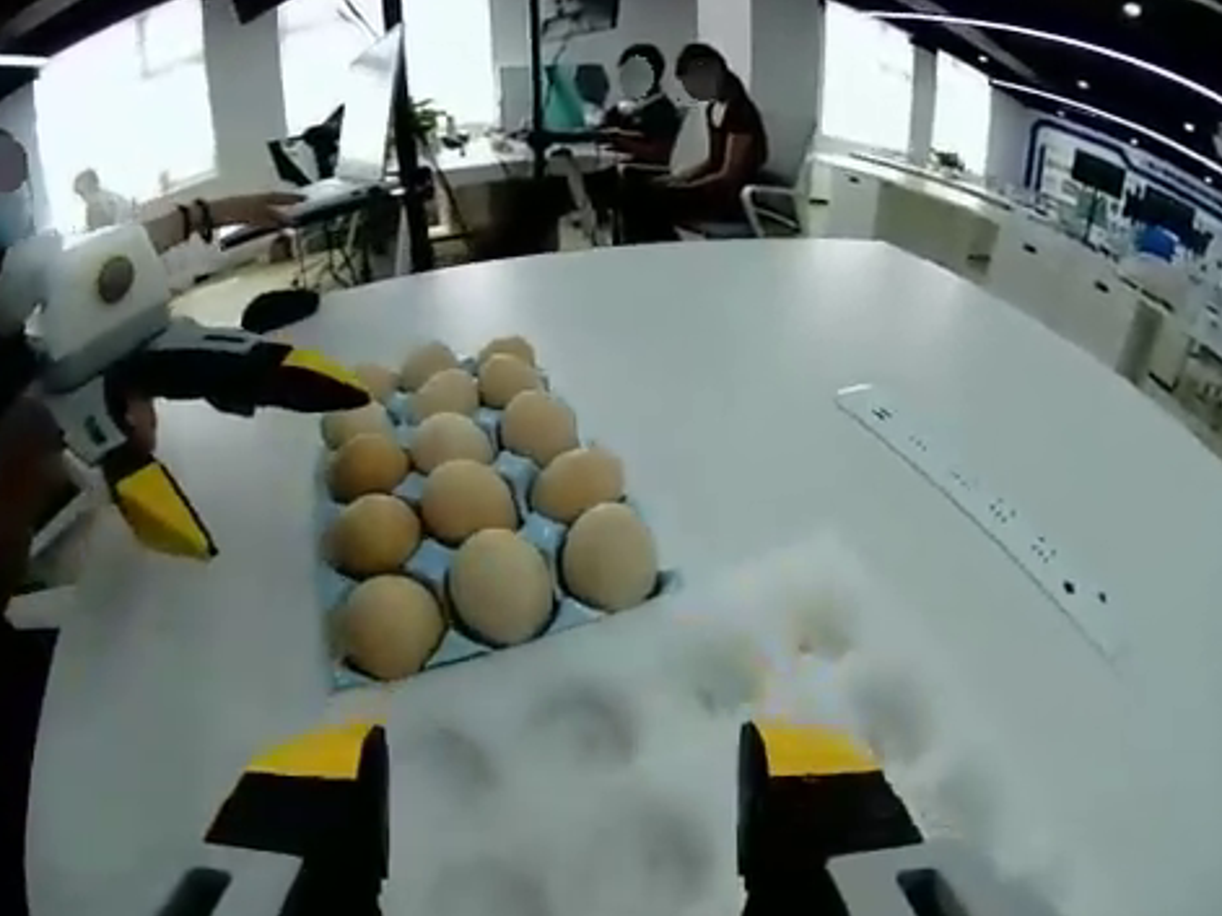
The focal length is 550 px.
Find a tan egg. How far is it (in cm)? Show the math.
Position in the image: (496, 577)
Opposite edges: (450, 587), (553, 587)
Apparent size = 553 - 450 = 103 px
Physical size: about 4.0 cm
Depth = focal length * physical size / apparent size = 550 * 4.0 / 103 = 21.4 cm
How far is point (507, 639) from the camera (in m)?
0.200
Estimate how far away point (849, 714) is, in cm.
16.4
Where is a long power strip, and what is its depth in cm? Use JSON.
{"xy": [924, 447], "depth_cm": 34.1}
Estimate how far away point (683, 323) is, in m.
0.509
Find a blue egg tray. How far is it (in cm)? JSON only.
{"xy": [429, 564], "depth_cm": 22.2}
